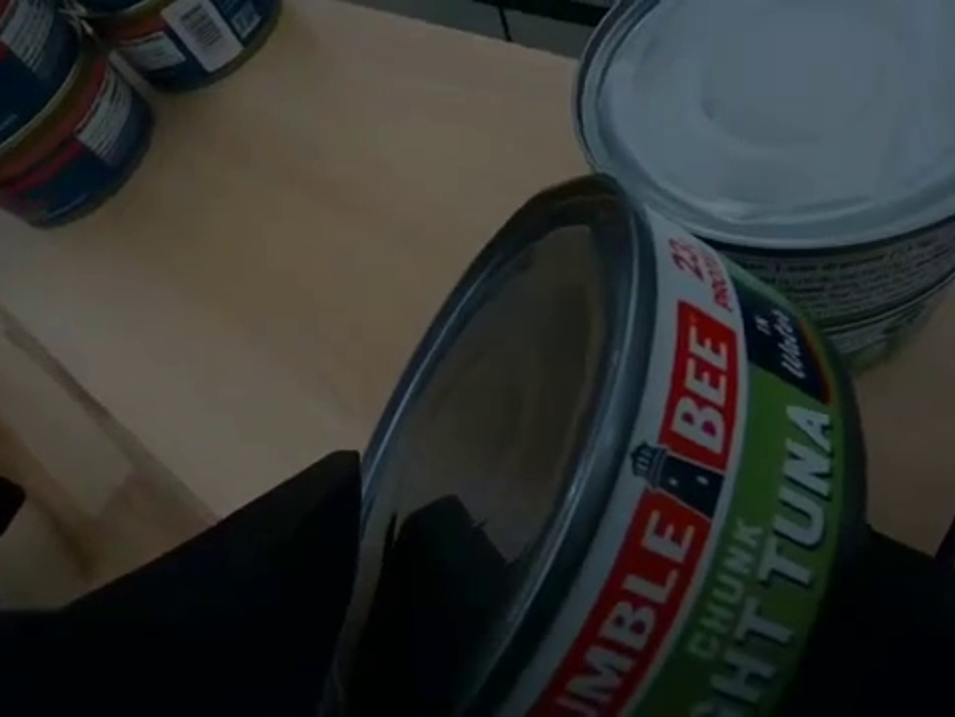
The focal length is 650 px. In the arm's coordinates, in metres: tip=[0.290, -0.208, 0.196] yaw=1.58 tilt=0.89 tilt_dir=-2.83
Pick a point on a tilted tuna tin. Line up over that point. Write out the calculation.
Tilted tuna tin: at (657, 478)
Spot straight below the gripper: (585, 541)
Error right in the image ≈ 0.023 m
Error up in the image ≈ -0.014 m, ignoring height (the point only appears above the landing spot because of the viewpoint)
Image right, in the arm's axes = (cos(yaw), sin(yaw)) = (cos(1.58), sin(1.58)) = (-0.009, 1.000)
Image up, in the arm's axes = (-sin(yaw), cos(yaw)) = (-1.000, -0.009)
Move = error right × image right + error up × image up = 0.023 × (-0.009, 1.000) + (-0.014) × (-1.000, -0.009) = (0.014, 0.023) m
Goal = tip + move = (0.290, -0.208) + (0.014, 0.023) = (0.304, -0.185) m
Distance to move = √(0.014² + 0.023²) = 0.027 m
Already lined up (within 0.02 m)? 0.027 ≥ 0.02, so no
